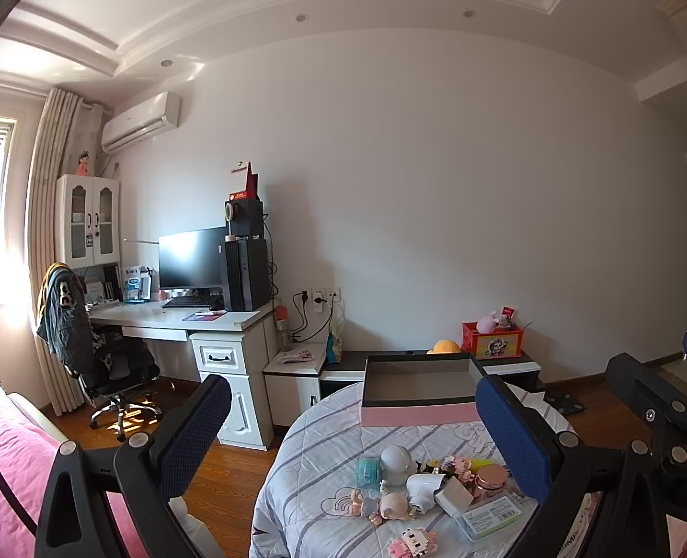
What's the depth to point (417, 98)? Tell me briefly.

The distance from the camera to point (417, 98) is 1.579 metres.

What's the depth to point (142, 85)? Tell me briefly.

The distance from the camera to point (142, 85) is 1.692 metres.

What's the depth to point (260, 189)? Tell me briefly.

The distance from the camera to point (260, 189) is 1.753 metres.

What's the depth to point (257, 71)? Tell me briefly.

The distance from the camera to point (257, 71) is 1.672 metres.

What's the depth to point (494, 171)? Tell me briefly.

The distance from the camera to point (494, 171) is 1.570 metres.

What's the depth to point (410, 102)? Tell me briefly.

The distance from the camera to point (410, 102) is 1.589 metres.

